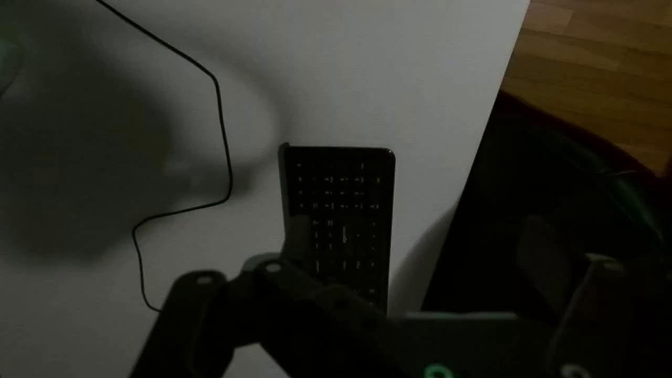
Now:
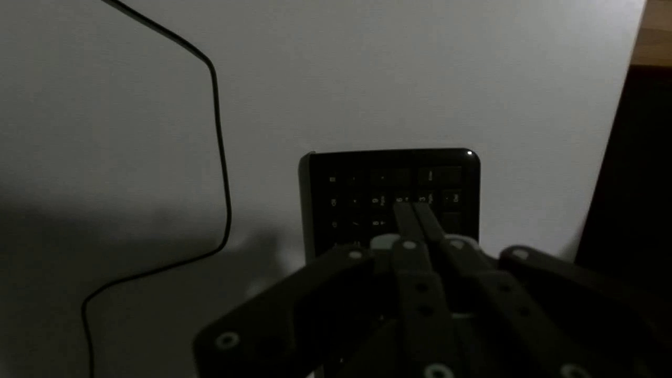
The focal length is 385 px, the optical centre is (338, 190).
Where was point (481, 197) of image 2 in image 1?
[397, 178]
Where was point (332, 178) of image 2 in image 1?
[298, 164]
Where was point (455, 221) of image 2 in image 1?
[378, 194]
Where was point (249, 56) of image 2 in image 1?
[242, 76]
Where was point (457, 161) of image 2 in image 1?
[381, 157]
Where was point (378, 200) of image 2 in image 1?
[328, 179]
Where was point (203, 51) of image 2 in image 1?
[209, 69]
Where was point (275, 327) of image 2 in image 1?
on the gripper
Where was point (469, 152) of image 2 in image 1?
[389, 151]
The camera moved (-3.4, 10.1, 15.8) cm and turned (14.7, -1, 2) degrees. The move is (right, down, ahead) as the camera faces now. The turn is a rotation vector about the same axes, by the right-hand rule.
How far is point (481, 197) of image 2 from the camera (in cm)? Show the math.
Same point in image 1: (397, 178)
Lens distortion: small
With the camera's turn undone = (397, 178) rotated by (-14.7, 1, -2) degrees = (407, 276)
Parallax in y = 276 − 197 = 79 px
Pixels from centre = 276 − 190 = 86 px
Depth = (focal length × move down − pixels from centre × move ahead) ÷ parallax = (385 × 10.1 − 86 × 15.8) ÷ 79 = (3888.5 − 1358.8) ÷ 79 = 2529.7 ÷ 79 = 32.0 cm
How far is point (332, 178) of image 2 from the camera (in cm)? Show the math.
Same point in image 1: (298, 164)
Lens distortion: small
With the camera's turn undone = (298, 164) rotated by (-14.7, 1, -2) degrees = (305, 265)
Parallax in y = 265 − 178 = 87 px
Pixels from centre = 265 − 190 = 75 px
Depth = (focal length × move down − pixels from centre × move ahead) ÷ parallax = (385 × 10.1 − 75 × 15.8) ÷ 87 = (3888.5 − 1185) ÷ 87 = 2703.5 ÷ 87 = 31.1 cm
